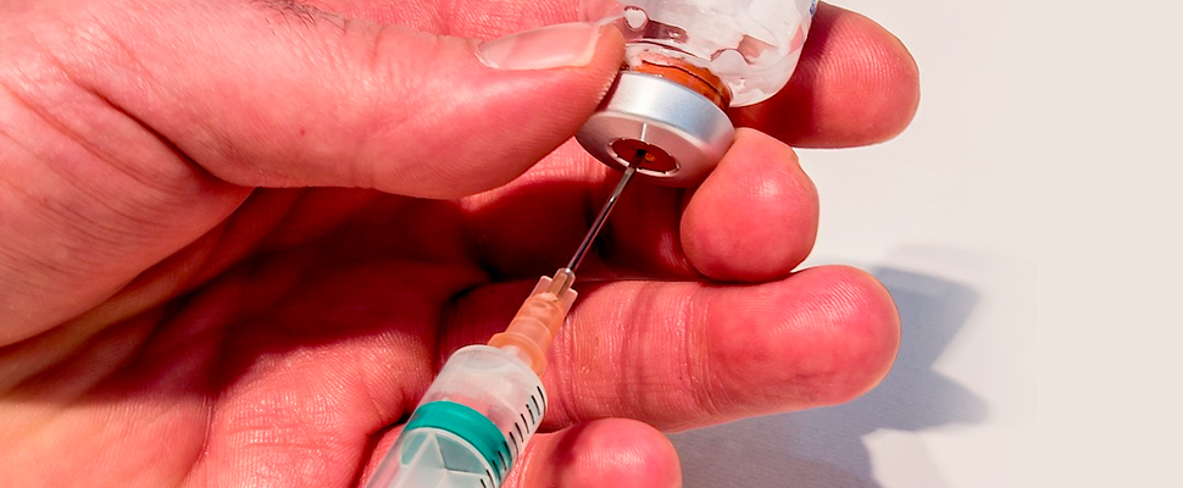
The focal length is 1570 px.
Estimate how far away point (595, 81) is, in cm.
20.8
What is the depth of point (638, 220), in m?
0.249
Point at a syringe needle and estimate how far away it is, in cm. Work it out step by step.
Pixel: (553, 298)
Edge pixels: (518, 356), (638, 156)
Size in pixels = √((638 - 518)² + (356 - 156)²) = 233 px
Real size ≈ 3.0 cm
Depth = focal length × real size / size in pixels = 1570 × 3.0 / 233 = 20.2 cm
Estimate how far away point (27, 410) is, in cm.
23.6
